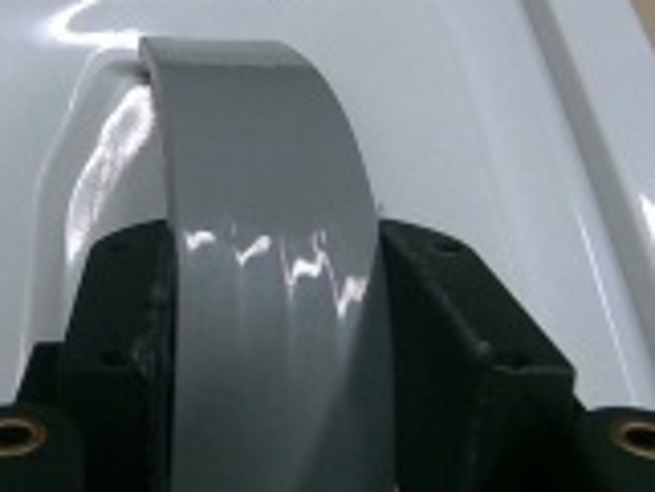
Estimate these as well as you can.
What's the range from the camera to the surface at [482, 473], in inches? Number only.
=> 3.2
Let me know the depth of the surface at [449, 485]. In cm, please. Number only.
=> 8.3
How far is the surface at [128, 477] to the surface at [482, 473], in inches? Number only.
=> 1.2
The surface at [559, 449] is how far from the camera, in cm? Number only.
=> 7.9
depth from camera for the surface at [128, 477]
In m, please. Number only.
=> 0.075
